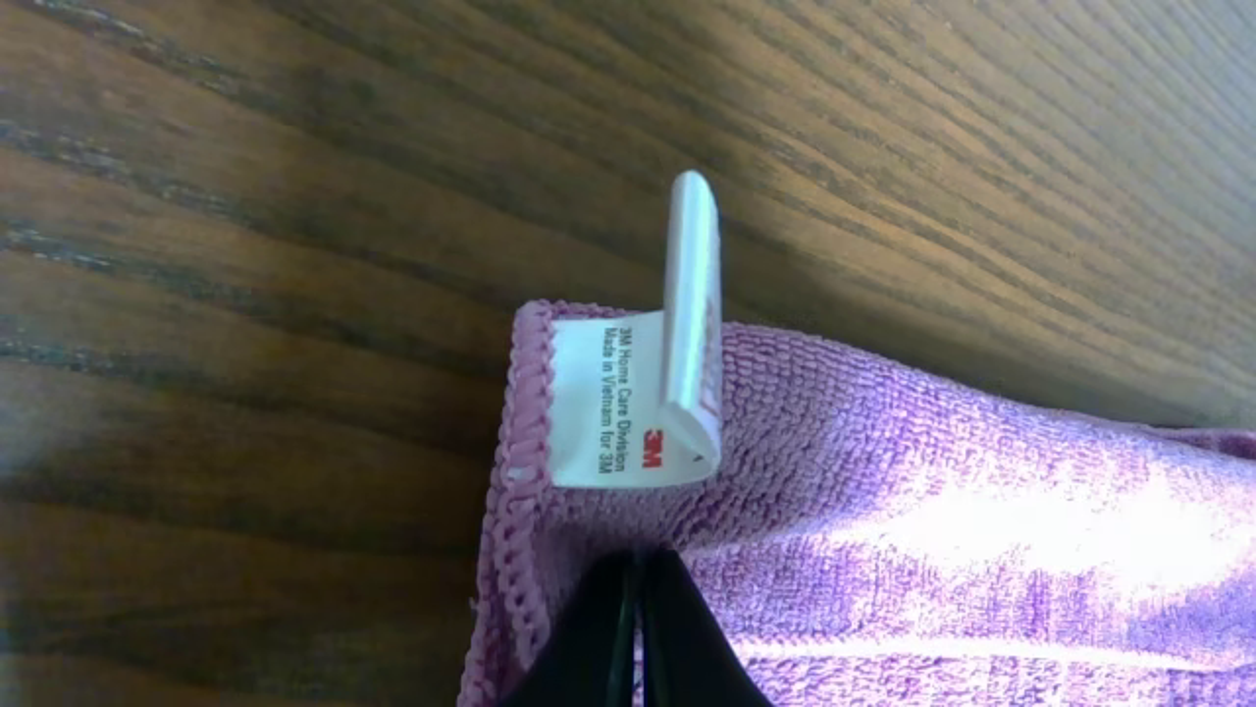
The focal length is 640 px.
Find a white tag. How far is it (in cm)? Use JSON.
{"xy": [638, 364], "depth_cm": 8.5}
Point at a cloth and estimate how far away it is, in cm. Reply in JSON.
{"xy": [966, 548], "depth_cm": 13.2}
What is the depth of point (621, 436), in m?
0.08
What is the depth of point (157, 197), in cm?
6.7
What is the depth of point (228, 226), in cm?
7.0
